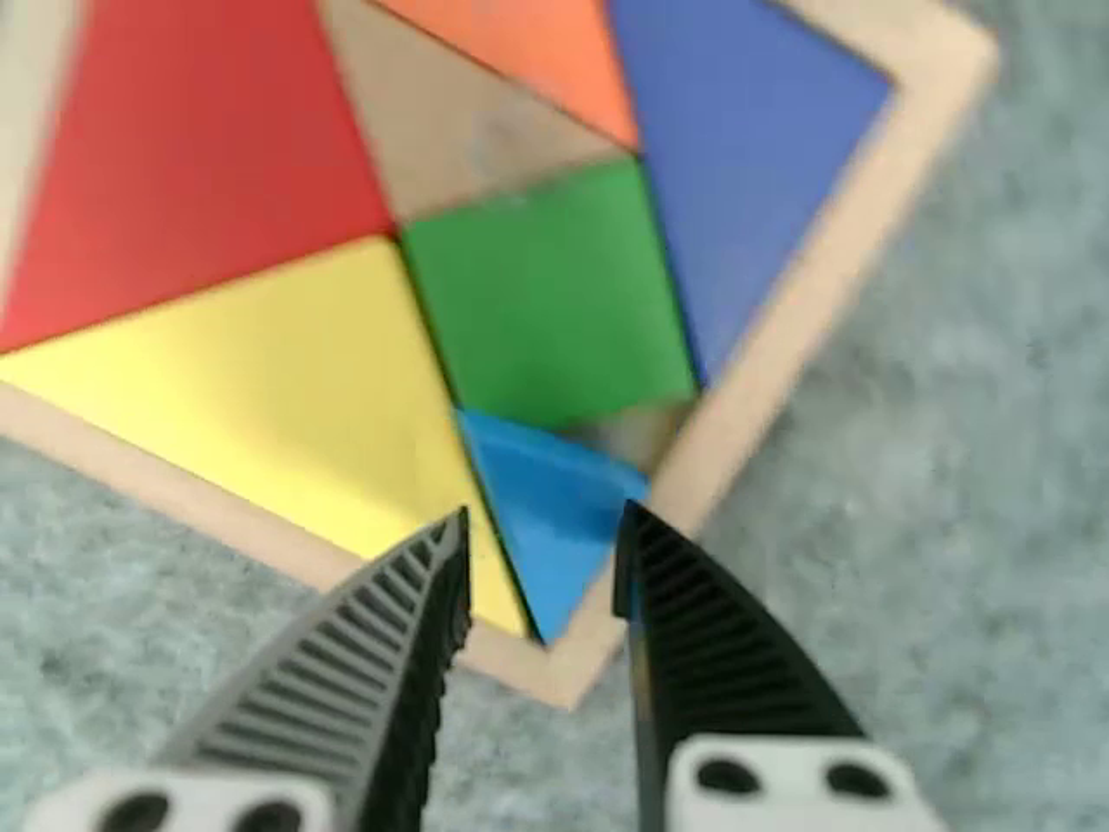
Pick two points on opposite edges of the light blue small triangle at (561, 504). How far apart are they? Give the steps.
True span ≈ 2.6 cm
Opposite edges: (500, 528), (642, 474)
Span in pixels = √((642 - 500)² + (528 - 474)²) = 152 px
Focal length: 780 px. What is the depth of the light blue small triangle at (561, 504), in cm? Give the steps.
Depth = focal length × true span / span in pixels = 780 × 2.6 / 152 = 13.3 cm
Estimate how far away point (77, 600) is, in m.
0.147
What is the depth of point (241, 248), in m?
0.123
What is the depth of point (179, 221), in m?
0.122
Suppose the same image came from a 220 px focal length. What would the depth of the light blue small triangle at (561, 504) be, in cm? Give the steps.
Depth = focal length × true span / span in pixels = 220 × 2.6 / 152 = 3.8 cm
